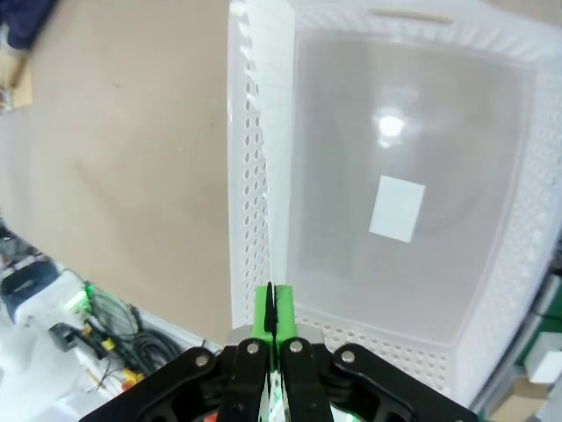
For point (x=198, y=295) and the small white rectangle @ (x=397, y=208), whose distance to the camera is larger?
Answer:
point (x=198, y=295)
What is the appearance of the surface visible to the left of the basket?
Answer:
It is a plain, tan or light brown surface.
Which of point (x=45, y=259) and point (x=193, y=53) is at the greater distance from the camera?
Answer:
point (x=45, y=259)
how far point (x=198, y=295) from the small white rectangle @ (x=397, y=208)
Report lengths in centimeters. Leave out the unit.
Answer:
26.9
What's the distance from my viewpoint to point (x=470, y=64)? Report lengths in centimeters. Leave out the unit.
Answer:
18.0
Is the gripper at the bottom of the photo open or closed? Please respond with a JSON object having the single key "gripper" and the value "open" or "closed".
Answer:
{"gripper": "closed"}
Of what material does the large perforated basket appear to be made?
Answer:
The basket appears to be made of plastic.
